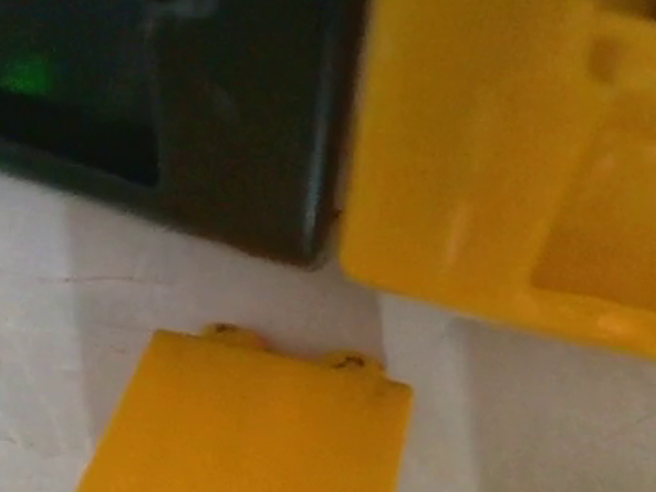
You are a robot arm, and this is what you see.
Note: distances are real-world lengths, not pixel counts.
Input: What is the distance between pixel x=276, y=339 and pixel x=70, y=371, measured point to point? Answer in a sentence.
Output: A string stretched from pixel x=276, y=339 to pixel x=70, y=371 would measure 3.0 cm.
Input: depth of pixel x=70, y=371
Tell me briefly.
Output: The picture puts pixel x=70, y=371 at a depth of 10.1 cm.
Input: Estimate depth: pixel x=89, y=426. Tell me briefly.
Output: The camera is separated from pixel x=89, y=426 by 10.0 cm.
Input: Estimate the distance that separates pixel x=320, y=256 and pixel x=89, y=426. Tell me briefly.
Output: As the crow flies, pixel x=320, y=256 to pixel x=89, y=426 is 5.3 cm.
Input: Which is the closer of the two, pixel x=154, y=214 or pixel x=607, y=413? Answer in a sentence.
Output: Of pixel x=154, y=214 and pixel x=607, y=413, the lower depth value goes to pixel x=154, y=214.
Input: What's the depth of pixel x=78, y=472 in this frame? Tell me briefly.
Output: Pixel x=78, y=472 lies at roughly 10.0 cm from the camera.
